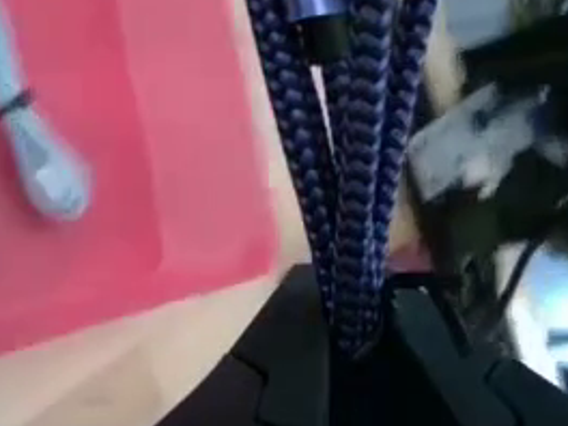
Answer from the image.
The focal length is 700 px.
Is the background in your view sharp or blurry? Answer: The background is quite blurry.
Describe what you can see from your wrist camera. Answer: A dark blue braided cord hangs in front of you, reaching down between the black gripper fingers at the bottom. Behind it on the left is a flat-looking pinkish-red object with a pale bundled cable on it, resting on a light tan surface. The right side is a blur of dark and whitish shapes.
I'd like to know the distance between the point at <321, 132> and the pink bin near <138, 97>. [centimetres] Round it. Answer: around 29 cm
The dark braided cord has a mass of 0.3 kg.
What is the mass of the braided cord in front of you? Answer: The braided cord has a mass of 0.3 kg.
